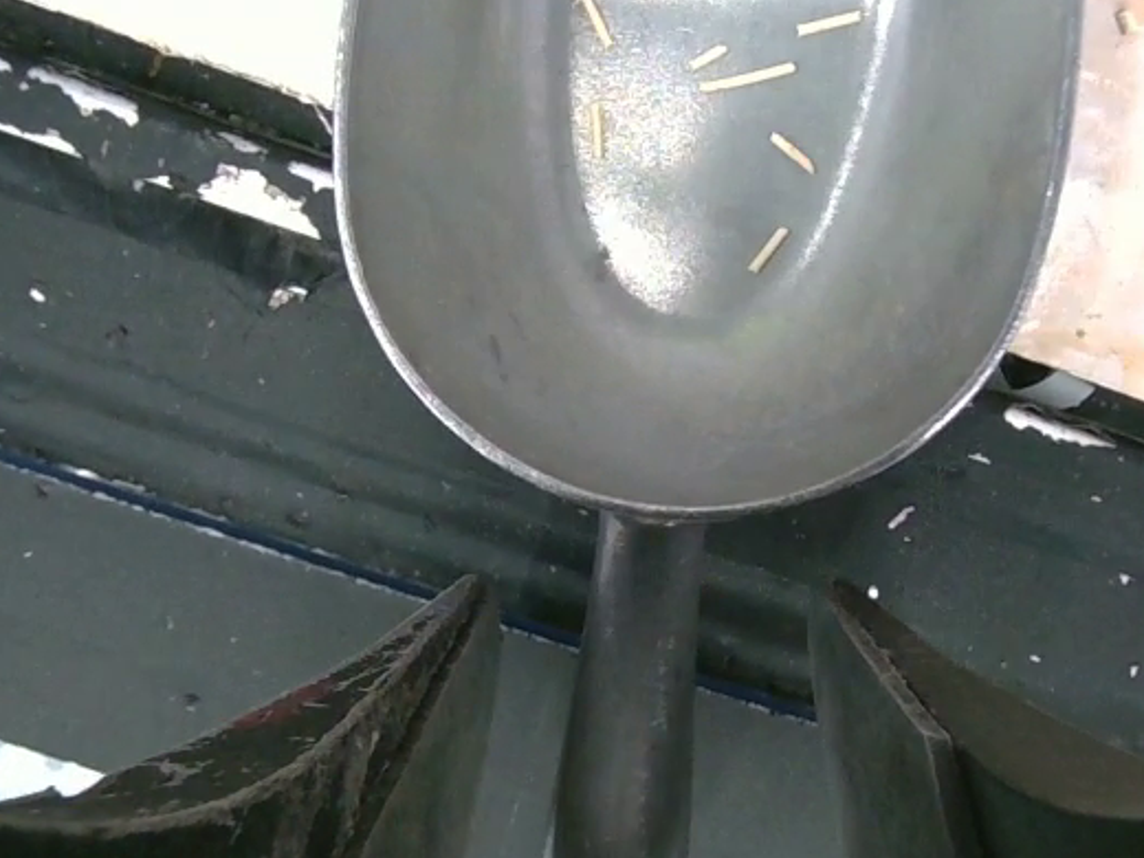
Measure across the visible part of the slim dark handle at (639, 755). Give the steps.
Real size ≈ 1.7 cm
Edge pixels: (563, 748), (690, 761)
Size in the image = √((690 - 563)² + (761 - 748)²) = 128 px
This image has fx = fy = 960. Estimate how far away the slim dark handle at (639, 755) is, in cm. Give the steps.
Distance = focal length × real size / size in the image = 960 × 1.7 / 128 = 12.8 cm
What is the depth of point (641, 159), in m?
0.142
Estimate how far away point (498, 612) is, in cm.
15.2
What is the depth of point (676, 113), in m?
0.140
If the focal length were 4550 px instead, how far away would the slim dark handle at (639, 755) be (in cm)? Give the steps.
Distance = focal length × real size / size in the image = 4550 × 1.7 / 128 = 60.4 cm
